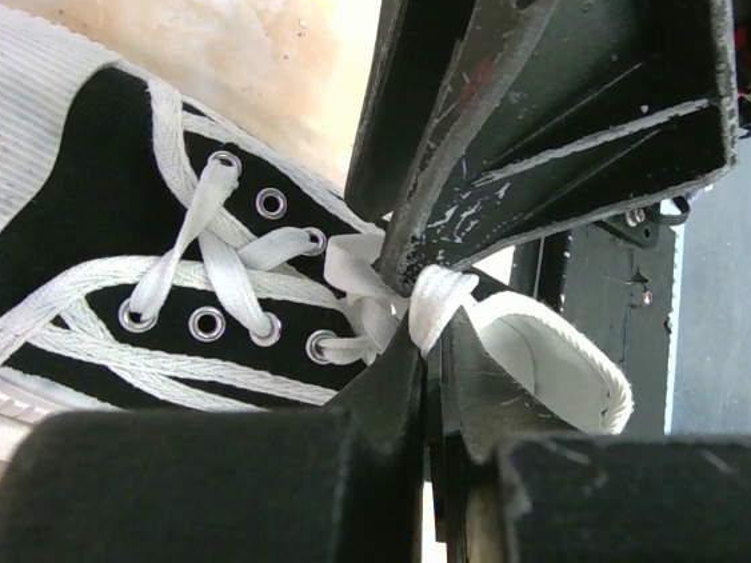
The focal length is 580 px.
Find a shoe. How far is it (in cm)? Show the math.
Position in the image: (52, 175)
Edge pixels: (22, 420), (194, 102)
Apparent size = √((194 − 22)² + (420 − 102)²) = 362 px
Actual size ≈ 9.0 cm
Depth = focal length × actual size / apparent size = 580 × 9.0 / 362 = 14.4 cm
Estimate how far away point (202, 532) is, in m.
0.030
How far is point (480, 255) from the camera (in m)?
0.140
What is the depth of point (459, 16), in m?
0.118
